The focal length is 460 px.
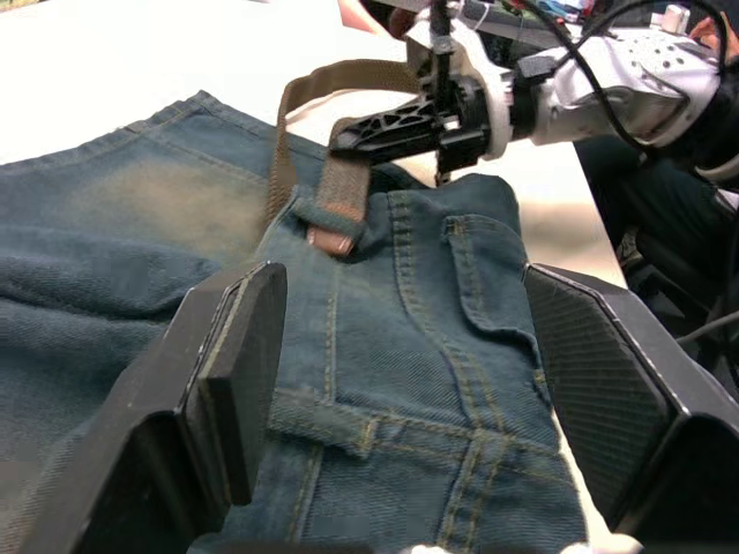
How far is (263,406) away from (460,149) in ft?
0.798

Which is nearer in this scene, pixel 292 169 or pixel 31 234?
pixel 31 234

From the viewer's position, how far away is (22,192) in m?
0.240

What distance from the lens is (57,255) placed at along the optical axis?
0.185 metres

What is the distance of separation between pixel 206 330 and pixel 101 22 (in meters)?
0.522

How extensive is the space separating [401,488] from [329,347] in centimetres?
6.0

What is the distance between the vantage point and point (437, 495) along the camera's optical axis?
15.0cm

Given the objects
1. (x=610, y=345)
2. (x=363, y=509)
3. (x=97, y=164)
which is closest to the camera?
(x=610, y=345)

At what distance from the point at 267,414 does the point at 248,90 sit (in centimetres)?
36.8

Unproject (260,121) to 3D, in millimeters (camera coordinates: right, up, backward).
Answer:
(-82, 119, -351)

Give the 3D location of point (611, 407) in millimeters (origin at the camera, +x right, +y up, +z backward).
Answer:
(37, -20, -67)

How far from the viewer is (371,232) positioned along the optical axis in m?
0.266

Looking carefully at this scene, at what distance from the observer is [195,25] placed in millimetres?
479

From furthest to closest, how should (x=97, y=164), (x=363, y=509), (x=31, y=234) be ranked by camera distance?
(x=97, y=164), (x=31, y=234), (x=363, y=509)

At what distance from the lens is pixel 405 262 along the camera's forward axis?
10.23 inches

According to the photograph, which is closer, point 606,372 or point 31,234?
point 606,372

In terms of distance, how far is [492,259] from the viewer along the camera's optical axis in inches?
10.54

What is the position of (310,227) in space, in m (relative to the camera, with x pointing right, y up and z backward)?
(-0.032, 0.027, -0.258)

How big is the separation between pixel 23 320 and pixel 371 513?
137 millimetres

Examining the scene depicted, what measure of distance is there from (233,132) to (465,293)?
21.2cm

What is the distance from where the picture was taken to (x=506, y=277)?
260 millimetres

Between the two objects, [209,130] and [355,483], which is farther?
[209,130]

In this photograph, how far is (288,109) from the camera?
0.373m
